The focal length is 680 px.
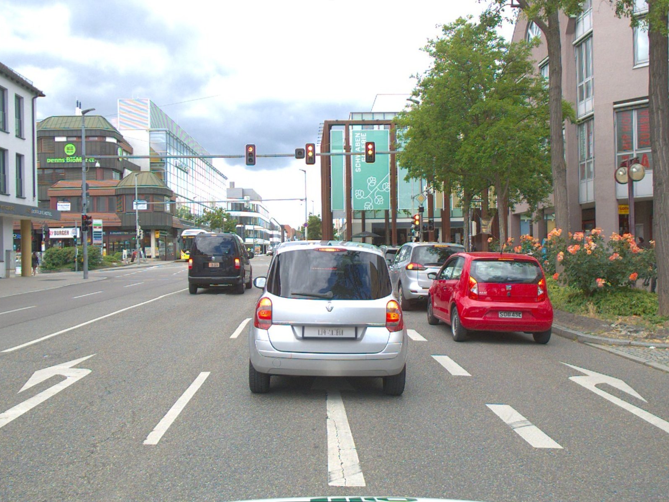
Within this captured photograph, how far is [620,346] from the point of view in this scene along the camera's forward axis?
10.8 metres

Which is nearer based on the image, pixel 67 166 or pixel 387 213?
pixel 387 213

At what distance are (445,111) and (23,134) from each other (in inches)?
1043

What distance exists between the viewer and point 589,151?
31998 millimetres

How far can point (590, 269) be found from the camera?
1449 cm

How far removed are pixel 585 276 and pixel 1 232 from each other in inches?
1240

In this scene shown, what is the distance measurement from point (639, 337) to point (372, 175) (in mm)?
54658

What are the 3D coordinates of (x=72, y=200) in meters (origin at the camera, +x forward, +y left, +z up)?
(72.41, 28.16, 5.16)

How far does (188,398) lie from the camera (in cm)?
682

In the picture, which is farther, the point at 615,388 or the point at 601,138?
the point at 601,138

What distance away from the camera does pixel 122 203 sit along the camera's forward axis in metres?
72.3

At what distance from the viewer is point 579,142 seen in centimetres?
3263

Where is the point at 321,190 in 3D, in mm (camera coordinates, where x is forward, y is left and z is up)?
(78694, 1500, 6702)

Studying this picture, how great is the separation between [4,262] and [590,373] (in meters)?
34.3

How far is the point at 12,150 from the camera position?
36.9m

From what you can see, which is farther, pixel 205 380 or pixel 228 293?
pixel 228 293

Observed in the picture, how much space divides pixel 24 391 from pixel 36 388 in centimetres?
21

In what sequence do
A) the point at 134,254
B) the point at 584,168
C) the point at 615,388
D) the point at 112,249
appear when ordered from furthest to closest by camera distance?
the point at 112,249, the point at 134,254, the point at 584,168, the point at 615,388

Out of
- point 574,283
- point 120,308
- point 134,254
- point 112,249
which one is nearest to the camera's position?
point 574,283

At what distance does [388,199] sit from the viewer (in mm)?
65108

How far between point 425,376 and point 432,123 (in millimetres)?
16890

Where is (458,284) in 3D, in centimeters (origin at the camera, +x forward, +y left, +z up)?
(1157, -212, -54)

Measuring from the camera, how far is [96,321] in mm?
13356
